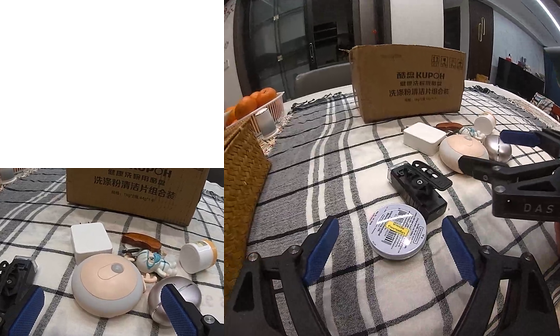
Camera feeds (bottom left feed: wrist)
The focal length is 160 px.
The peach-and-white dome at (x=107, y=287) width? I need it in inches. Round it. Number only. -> 3
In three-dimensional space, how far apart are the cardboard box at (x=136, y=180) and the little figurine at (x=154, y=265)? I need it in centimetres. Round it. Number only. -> 14
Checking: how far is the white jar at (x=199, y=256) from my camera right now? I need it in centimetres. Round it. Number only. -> 17
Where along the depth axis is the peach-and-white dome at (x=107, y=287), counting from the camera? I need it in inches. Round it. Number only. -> 5
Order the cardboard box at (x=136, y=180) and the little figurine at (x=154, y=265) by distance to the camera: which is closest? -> little figurine
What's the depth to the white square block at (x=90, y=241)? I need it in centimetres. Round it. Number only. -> 19
